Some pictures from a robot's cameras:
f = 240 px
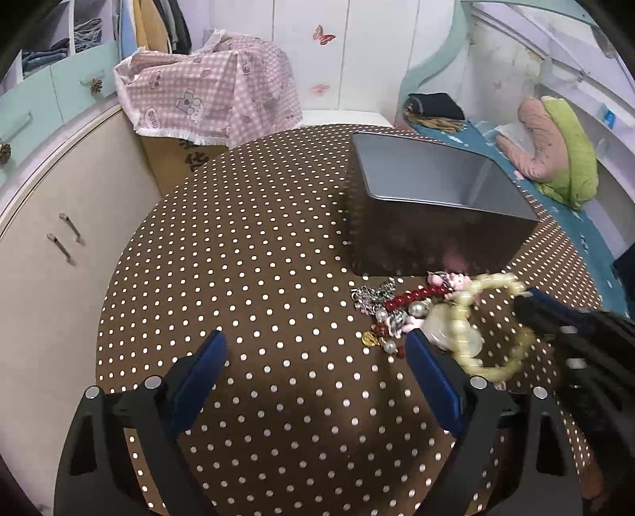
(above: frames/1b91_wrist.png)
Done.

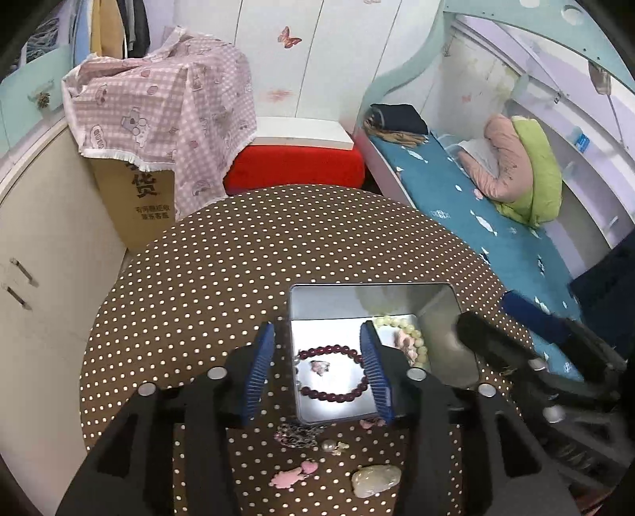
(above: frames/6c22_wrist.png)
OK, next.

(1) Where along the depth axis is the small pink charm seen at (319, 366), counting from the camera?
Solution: around 8.0 in
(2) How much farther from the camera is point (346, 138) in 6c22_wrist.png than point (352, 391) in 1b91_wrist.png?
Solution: 42.4 in
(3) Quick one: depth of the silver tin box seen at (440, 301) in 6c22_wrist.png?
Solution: around 8.3 in
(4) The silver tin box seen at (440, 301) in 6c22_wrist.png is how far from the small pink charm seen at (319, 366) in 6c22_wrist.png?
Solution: around 5.0 in
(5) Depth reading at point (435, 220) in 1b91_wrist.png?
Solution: around 5.3 in
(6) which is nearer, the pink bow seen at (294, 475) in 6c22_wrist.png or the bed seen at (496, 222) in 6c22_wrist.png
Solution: the pink bow
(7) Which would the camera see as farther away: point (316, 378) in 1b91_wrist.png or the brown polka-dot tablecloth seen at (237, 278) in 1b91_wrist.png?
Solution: the brown polka-dot tablecloth seen at (237, 278) in 1b91_wrist.png
